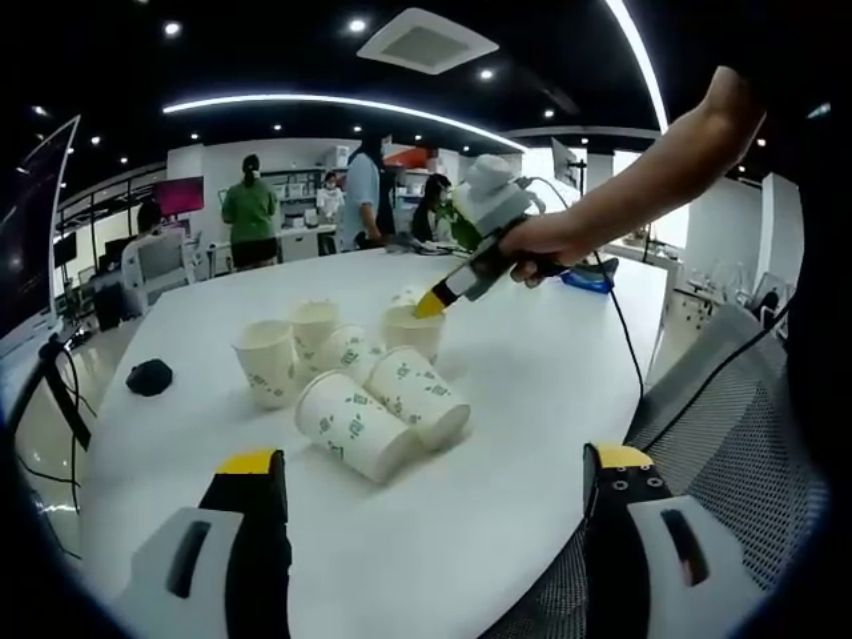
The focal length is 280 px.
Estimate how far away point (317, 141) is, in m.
4.389
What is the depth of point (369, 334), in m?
0.453
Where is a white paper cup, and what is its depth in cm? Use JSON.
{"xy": [404, 382], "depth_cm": 24.1}
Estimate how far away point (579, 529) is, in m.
0.149
